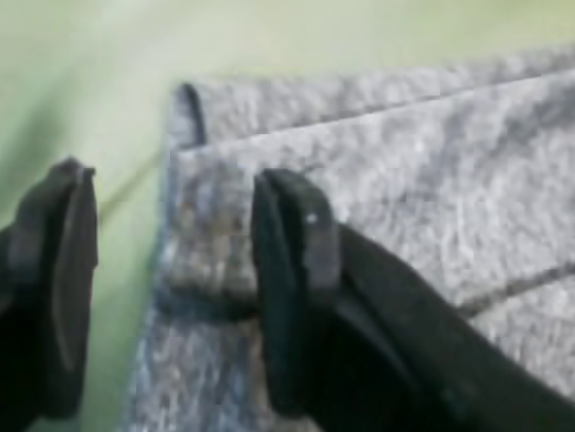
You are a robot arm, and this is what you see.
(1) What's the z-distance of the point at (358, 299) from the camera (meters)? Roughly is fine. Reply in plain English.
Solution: Around 0.08 metres.
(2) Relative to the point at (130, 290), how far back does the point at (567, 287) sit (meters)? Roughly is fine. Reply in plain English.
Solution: Roughly 0.03 metres farther from the camera.
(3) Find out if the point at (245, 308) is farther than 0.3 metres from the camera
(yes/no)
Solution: no
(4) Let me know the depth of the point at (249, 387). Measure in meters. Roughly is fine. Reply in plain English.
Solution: It's roughly 0.13 metres from the lens.
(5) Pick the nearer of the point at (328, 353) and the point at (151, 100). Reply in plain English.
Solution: Looks like the point at (328, 353).
